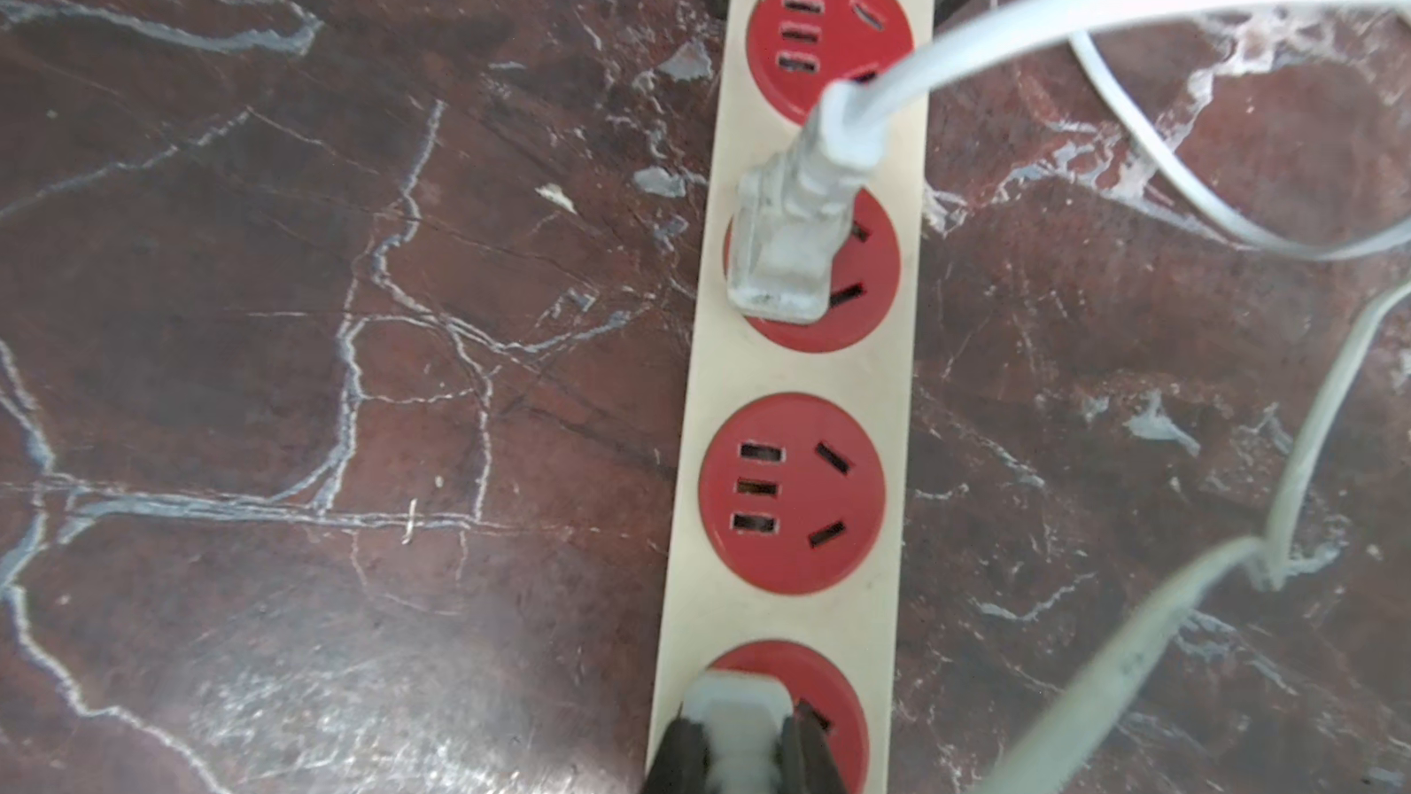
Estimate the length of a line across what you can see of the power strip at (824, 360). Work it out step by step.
Actual size ~ 4.5 cm
Endpoints: (692, 352), (911, 366)
Apparent size = sqrt((911 - 692)**2 + (366 - 352)**2) = 219 px
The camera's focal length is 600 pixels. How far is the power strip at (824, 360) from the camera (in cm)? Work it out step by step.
Depth = focal length * actual size / apparent size = 600 * 4.5 / 219 = 12.3 cm
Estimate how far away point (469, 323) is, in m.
0.14
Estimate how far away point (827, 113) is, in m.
0.08
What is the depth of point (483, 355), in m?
0.14
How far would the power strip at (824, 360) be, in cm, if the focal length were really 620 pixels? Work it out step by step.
Depth = focal length * actual size / apparent size = 620 * 4.5 / 219 = 12.7 cm
